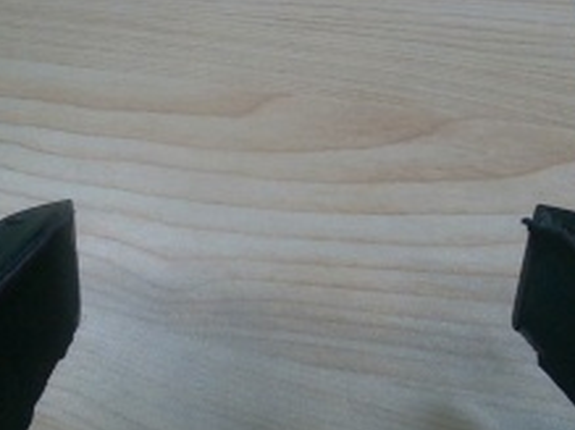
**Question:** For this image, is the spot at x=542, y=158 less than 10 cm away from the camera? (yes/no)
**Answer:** No

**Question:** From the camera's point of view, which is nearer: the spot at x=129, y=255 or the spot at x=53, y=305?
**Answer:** The spot at x=53, y=305

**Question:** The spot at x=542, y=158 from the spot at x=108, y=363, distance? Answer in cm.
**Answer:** 12 cm

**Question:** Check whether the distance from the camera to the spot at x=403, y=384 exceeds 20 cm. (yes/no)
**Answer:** No

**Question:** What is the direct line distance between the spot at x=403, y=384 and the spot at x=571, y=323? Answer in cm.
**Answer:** 4 cm

